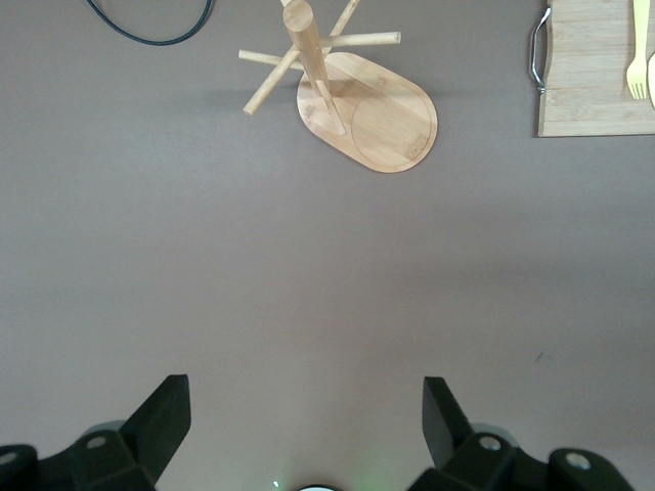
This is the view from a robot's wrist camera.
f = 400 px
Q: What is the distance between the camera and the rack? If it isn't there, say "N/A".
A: The rack lies at roughly 0.591 meters from the camera.
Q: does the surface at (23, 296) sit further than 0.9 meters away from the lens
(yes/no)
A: no
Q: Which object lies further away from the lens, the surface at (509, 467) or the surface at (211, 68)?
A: Of the surface at (509, 467) and the surface at (211, 68), the more distant from the viewpoint is the surface at (211, 68).
